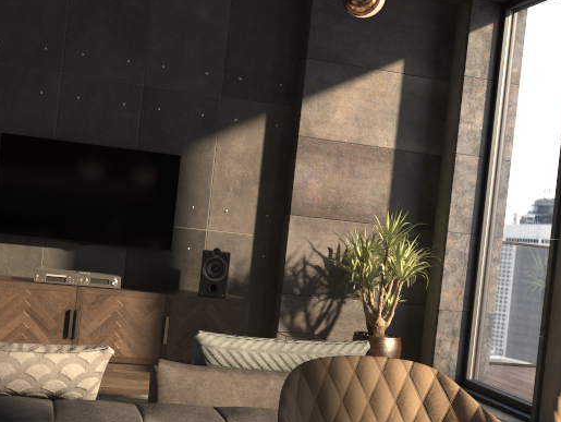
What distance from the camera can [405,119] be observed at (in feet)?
24.8

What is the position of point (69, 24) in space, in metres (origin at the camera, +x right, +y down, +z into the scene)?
(-1.52, -1.34, 7.12)

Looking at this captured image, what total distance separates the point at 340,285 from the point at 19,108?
2643mm

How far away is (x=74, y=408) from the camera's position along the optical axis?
2.40m

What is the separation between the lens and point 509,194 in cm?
703

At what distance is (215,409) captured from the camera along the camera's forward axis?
2607mm

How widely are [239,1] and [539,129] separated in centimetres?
247

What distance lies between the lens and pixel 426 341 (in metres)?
7.53

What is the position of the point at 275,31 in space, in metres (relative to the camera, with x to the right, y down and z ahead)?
(-0.04, -1.38, 7.49)

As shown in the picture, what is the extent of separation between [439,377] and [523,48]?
5.43 meters

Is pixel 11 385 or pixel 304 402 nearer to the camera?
pixel 304 402

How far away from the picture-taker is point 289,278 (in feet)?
24.1

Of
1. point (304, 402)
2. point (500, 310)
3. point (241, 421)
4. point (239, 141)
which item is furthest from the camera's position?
point (239, 141)

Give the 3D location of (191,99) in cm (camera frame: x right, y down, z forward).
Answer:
(-67, -83, 734)

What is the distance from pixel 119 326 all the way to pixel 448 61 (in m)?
3.29

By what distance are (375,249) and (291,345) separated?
4.31 metres

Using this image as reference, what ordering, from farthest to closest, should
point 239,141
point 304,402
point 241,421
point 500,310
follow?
point 239,141, point 500,310, point 241,421, point 304,402

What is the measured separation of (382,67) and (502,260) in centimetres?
178

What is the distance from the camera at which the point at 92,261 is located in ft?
23.5

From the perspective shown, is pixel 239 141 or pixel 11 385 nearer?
pixel 11 385

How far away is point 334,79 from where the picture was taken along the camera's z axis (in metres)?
7.42

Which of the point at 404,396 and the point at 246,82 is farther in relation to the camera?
the point at 246,82

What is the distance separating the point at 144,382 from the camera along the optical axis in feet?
20.7
